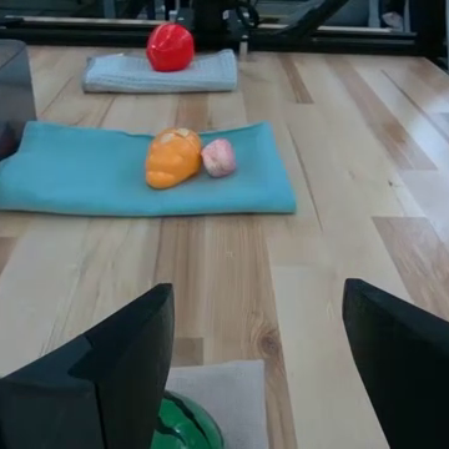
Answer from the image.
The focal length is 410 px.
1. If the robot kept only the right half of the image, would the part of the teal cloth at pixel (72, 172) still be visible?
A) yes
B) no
B
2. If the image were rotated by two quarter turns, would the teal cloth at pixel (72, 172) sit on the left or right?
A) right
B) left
A
